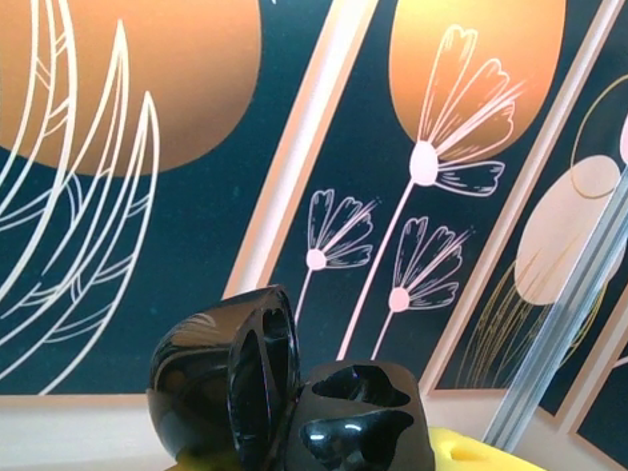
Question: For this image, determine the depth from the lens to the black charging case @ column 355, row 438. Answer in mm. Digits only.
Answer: 77

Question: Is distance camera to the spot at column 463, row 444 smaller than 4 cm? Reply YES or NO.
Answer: NO

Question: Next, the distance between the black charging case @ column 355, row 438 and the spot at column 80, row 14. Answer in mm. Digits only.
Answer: 376

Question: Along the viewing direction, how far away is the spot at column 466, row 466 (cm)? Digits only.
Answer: 7.2

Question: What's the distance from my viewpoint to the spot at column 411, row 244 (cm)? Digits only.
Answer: 62.0

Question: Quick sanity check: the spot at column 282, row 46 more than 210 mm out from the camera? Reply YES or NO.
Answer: YES

